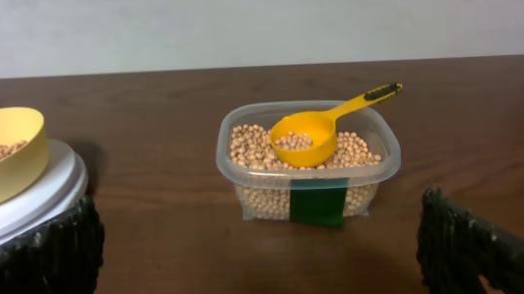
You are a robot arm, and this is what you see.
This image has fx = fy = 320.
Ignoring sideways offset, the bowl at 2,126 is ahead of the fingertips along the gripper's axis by 22.3 cm.
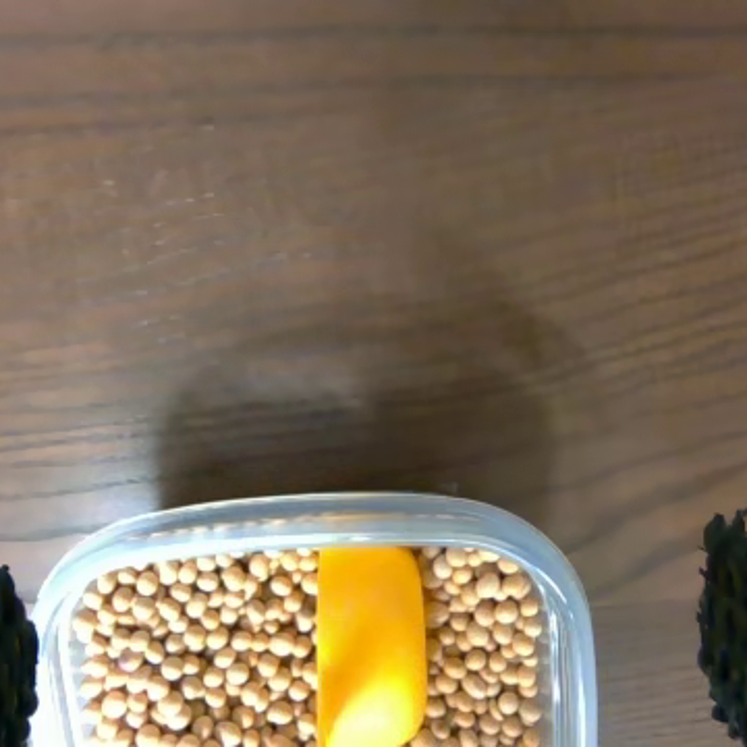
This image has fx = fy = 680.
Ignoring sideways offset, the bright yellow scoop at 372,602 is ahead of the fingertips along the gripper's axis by 7.2 cm.
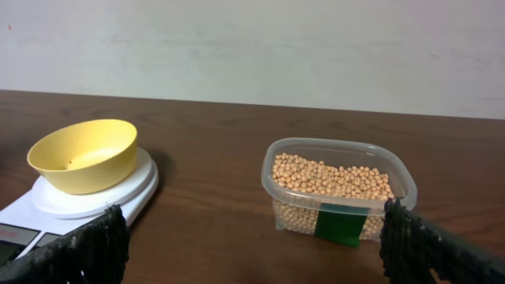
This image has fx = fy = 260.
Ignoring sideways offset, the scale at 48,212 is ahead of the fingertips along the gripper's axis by 15.0 cm.
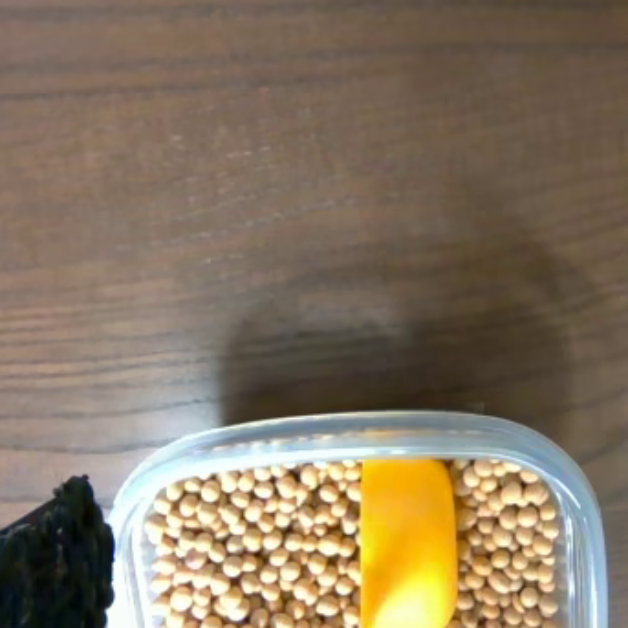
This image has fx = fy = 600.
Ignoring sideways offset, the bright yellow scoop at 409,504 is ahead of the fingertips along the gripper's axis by 7.3 cm.
